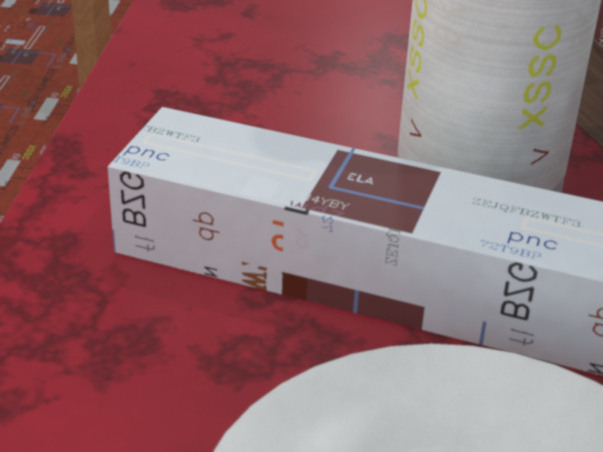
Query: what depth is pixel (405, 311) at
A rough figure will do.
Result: Measured from the camera, pixel (405, 311) is 389 mm away.
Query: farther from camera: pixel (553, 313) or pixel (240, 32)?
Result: Of pixel (553, 313) and pixel (240, 32), the more remote from the camera is pixel (240, 32).
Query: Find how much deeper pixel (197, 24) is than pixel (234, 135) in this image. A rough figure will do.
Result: Taking pixel (234, 135) as the reference, pixel (197, 24) is farther away by 158 mm.
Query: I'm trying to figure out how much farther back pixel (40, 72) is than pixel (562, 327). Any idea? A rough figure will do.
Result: Subtracting the depth of pixel (562, 327) from that of pixel (40, 72) gives 1874 mm.
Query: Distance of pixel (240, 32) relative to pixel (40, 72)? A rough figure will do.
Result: Pixel (40, 72) and pixel (240, 32) are 1756 mm apart.
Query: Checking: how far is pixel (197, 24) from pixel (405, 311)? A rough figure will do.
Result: Pixel (197, 24) and pixel (405, 311) are 242 mm apart.
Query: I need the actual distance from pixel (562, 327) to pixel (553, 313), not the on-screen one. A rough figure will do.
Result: distance from pixel (562, 327) to pixel (553, 313) is roughly 6 mm
